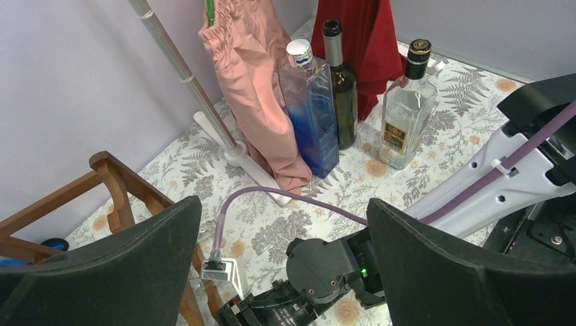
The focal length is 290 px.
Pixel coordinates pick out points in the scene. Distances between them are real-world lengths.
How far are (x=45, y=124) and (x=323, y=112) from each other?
52.2cm

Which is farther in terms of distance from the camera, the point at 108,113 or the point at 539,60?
the point at 539,60

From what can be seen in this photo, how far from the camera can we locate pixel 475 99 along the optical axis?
66.3 cm

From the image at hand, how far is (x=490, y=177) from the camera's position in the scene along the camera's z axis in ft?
0.775

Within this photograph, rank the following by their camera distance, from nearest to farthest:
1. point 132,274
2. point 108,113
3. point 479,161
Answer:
point 132,274 → point 479,161 → point 108,113

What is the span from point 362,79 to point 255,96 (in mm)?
231

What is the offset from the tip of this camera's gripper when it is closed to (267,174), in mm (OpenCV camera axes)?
(-45, -1, 498)

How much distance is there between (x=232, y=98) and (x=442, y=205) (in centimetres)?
27.3

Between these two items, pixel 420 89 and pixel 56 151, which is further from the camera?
pixel 56 151

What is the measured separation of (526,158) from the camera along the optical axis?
0.218m

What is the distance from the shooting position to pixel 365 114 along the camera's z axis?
68.4cm

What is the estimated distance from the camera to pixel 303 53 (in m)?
0.391

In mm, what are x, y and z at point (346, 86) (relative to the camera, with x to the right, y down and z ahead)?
(101, -141, 516)

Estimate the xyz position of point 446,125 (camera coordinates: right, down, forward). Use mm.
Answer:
(349, -91, 644)

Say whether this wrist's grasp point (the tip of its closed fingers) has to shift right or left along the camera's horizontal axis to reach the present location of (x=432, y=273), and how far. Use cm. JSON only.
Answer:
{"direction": "right", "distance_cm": 4.3}

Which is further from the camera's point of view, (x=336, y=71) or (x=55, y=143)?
(x=55, y=143)

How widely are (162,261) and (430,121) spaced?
677 mm

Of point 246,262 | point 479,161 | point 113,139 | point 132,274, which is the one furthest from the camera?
point 113,139

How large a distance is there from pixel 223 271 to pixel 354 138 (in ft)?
1.371

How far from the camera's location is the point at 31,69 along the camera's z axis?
0.491 m

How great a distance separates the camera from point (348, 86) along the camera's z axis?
51.7 centimetres

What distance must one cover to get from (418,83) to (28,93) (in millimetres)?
651

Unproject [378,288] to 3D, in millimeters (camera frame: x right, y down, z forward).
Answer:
(102, 140, 331)

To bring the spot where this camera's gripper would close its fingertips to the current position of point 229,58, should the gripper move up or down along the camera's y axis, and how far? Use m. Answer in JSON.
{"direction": "up", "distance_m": 0.149}

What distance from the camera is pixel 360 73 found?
20.31 inches

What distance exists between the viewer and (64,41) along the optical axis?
503mm

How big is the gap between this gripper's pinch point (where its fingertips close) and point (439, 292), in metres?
0.084
